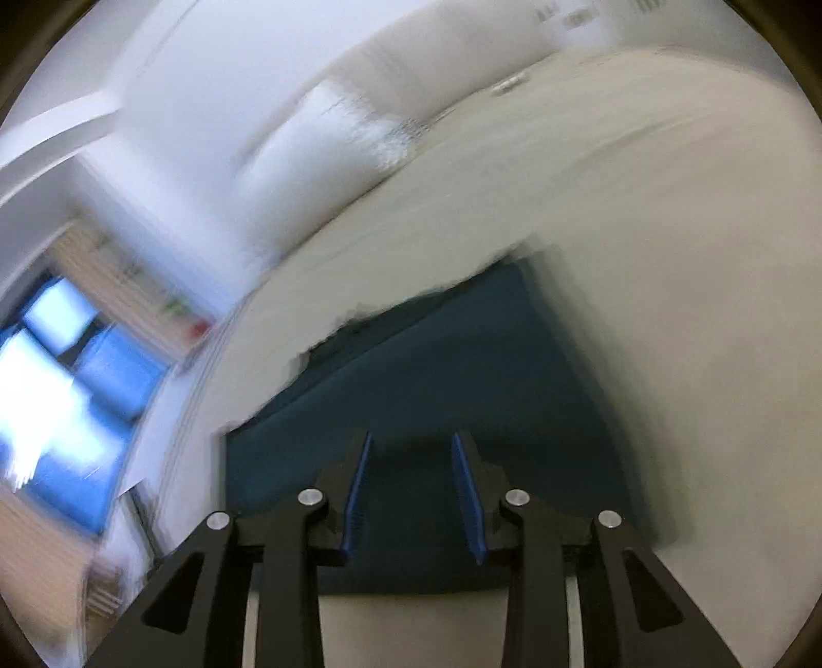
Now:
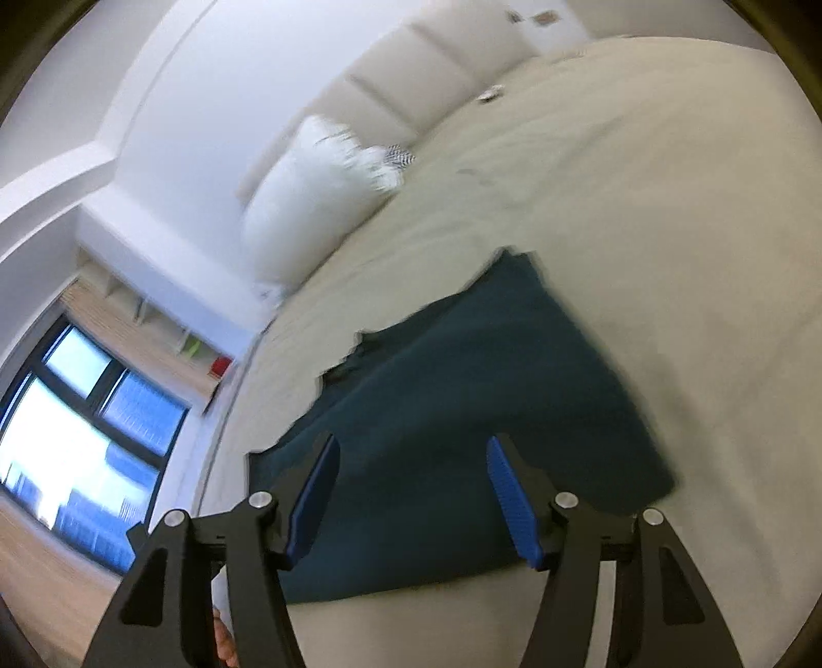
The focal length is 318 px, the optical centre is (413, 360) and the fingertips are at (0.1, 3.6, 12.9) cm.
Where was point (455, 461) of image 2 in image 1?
[439, 468]
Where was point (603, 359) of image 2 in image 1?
[595, 382]
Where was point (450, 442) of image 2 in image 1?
[435, 446]
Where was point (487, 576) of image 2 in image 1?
[465, 593]
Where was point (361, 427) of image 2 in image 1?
[341, 414]
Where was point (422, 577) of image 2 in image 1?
[398, 585]
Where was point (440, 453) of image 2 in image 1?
[423, 457]
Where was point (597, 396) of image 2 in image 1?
[585, 422]
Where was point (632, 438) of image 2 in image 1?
[621, 469]
